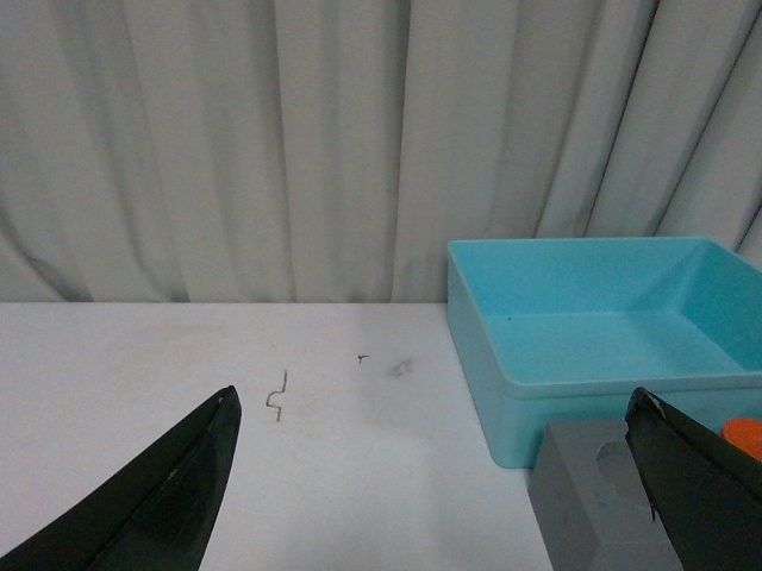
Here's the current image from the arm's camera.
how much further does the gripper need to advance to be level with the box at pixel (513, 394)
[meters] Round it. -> 0.18 m.
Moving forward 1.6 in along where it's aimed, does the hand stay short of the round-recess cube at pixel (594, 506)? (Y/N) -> Y
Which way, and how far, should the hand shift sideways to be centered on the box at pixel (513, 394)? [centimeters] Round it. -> Roughly 9 cm right for the box at pixel (513, 394).
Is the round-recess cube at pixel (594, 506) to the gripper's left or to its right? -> Right!
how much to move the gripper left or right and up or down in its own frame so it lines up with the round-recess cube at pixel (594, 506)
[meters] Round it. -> Aligning the claw with the round-recess cube at pixel (594, 506) in the gripper frame takes 0.12 m right and 0.18 m down.
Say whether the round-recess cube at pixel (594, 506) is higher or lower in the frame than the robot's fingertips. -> The round-recess cube at pixel (594, 506) is lower in the frame.
